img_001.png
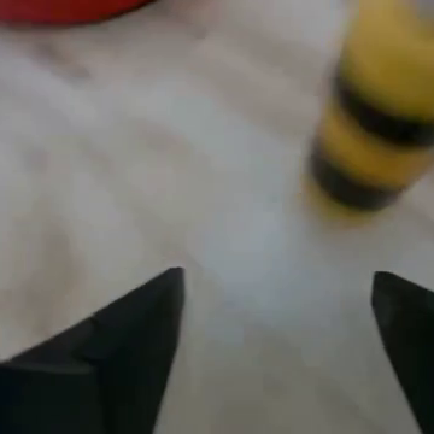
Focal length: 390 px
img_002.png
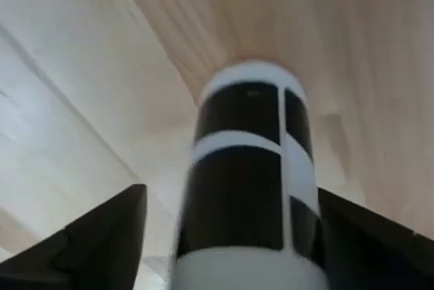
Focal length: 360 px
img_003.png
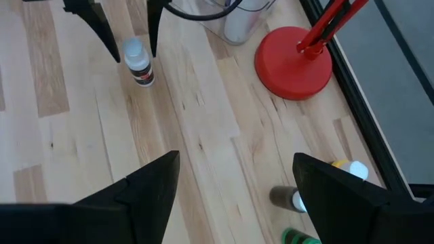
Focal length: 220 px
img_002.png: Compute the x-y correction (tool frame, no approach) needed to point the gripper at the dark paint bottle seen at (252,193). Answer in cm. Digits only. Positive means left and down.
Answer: [-0.2, -1.8]
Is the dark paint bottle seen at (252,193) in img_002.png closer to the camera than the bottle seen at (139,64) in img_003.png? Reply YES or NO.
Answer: YES
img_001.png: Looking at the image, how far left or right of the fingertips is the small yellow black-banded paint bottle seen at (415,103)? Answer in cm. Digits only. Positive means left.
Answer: -2.4
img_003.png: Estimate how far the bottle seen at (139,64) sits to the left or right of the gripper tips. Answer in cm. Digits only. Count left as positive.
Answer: 12.2
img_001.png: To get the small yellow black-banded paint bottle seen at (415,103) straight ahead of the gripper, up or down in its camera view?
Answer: up
